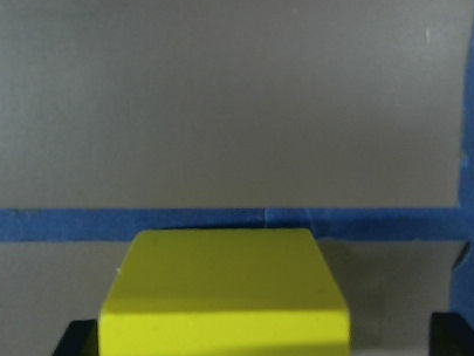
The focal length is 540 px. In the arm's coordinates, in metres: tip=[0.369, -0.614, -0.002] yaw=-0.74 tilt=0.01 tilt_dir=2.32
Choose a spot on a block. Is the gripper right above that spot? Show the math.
Block: at (224, 320)
Going straight down, the gripper lands at: (260, 327)
Offset right in the image: about -0.011 m
Offset up in the image: about 0.027 m
Image right, in the arm's axes = (cos(yaw), sin(yaw)) = (cos(-0.74), sin(-0.74)) = (0.738, -0.674)
Image up, in the arm's axes = (-sin(yaw), cos(yaw)) = (0.674, 0.738)
Move = offset right * image right + offset up * image up = -0.011 * (0.738, -0.674) + 0.027 * (0.674, 0.738) = (0.010, 0.027) m
New position = tip + move = (0.369, -0.614) + (0.010, 0.027) = (0.379, -0.587) m
Length of the move = sqrt(0.010^2 + 0.027^2) = 0.029 m
Lined up (within 0.02 m)? 0.029 >= 0.02, so no
